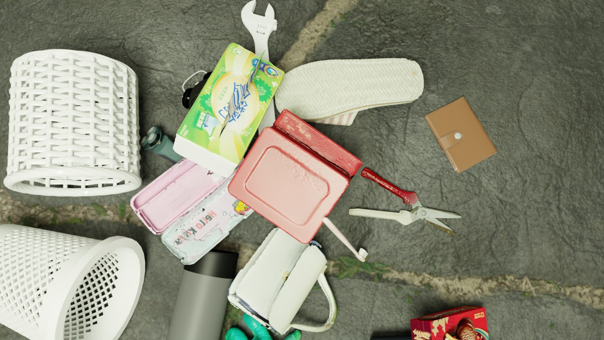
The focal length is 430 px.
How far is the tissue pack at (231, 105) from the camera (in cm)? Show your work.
Opposite edges: (259, 56), (198, 164)
Actual size parallel to the image plane: about 19.1 cm
Size in pixels = sqrt((259 - 198)^2 + (164 - 56)^2) = 124 px
Depth = focal length * actual size / size in pixels = 430 * 19.1 / 124 = 66.2 cm
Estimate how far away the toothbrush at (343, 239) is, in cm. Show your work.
Opposite edges: (322, 220), (365, 258)
Actual size parallel to the image plane: about 9.0 cm
Size in pixels = sqrt((365 - 322)^2 + (258 - 220)^2) = 57 px
Depth = focal length * actual size / size in pixels = 430 * 9.0 / 57 = 67.9 cm
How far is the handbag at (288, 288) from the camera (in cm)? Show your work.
Opposite edges: (228, 296), (334, 296)
Actual size parallel to the image plane: about 17.0 cm
Size in pixels = 334 - 228 = 106 px
Depth = focal length * actual size / size in pixels = 430 * 17.0 / 106 = 69.0 cm
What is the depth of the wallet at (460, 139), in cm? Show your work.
Opposite edges: (443, 106), (477, 163)
Actual size parallel to the image plane: about 12.1 cm
Size in pixels = sqrt((477 - 443)^2 + (163 - 106)^2) = 66 px
Depth = focal length * actual size / size in pixels = 430 * 12.1 / 66 = 78.8 cm
